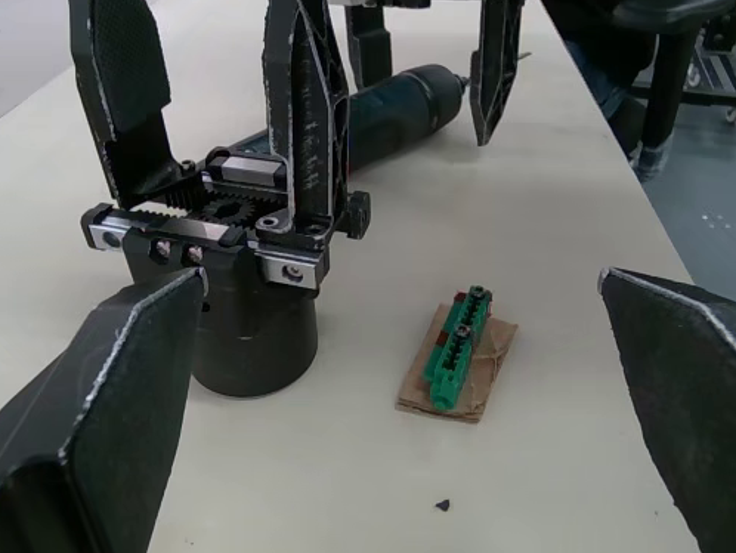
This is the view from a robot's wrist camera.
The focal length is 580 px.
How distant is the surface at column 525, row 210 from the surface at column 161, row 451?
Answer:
About 9.1 inches.
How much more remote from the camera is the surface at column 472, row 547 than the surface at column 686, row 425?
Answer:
About 3.1 inches.
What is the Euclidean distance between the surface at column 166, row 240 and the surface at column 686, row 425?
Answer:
About 5.0 inches.
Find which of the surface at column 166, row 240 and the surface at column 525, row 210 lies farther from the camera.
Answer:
The surface at column 525, row 210.
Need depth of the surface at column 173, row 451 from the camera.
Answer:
About 3.3 inches.
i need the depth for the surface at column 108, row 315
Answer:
About 2.9 inches.
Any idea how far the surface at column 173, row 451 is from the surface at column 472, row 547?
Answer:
About 4.0 inches.
